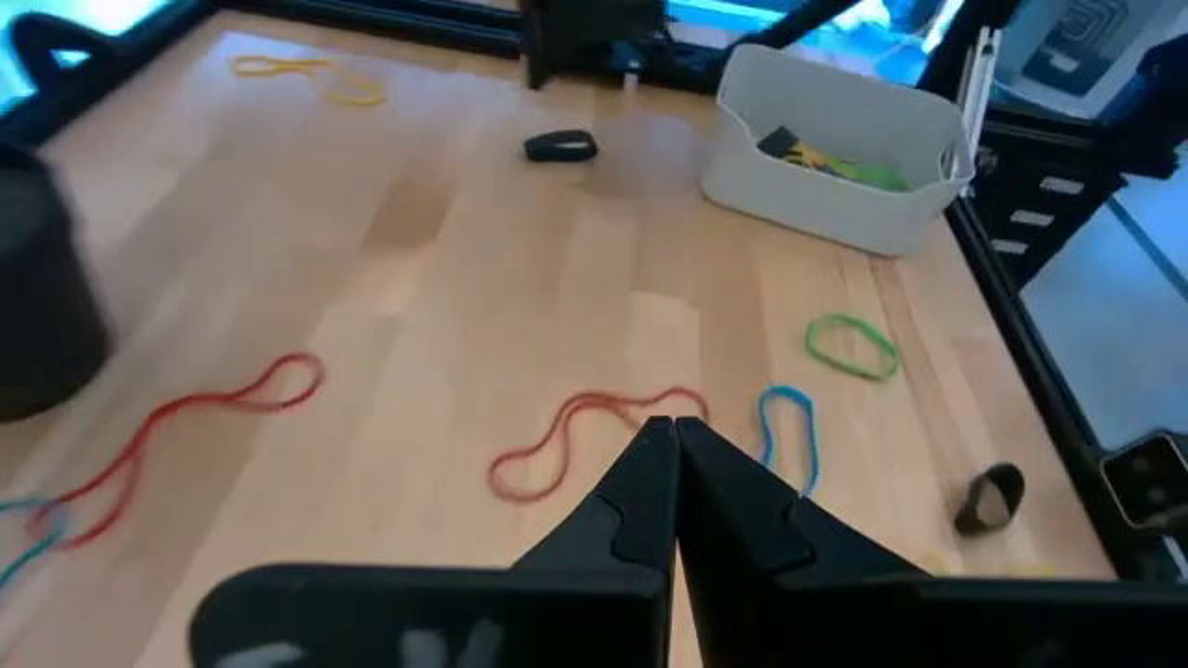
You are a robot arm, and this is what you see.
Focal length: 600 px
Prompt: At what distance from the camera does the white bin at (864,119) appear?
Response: 53.5 cm from the camera.

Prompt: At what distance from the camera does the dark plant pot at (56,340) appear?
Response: 28.1 cm from the camera.

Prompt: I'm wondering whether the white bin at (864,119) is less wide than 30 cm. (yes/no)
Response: Yes.

